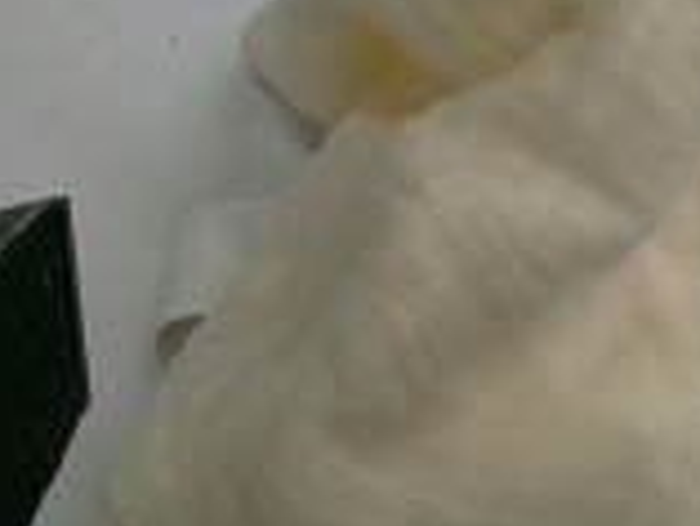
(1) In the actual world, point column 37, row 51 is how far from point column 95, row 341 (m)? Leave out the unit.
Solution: 0.084
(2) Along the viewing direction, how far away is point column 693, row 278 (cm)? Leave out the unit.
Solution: 18.1
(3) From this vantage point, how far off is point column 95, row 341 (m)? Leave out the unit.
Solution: 0.181
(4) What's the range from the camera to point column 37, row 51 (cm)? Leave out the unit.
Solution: 22.7
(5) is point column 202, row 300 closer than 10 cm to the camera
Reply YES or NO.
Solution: NO
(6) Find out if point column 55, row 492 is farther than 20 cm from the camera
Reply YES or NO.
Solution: NO
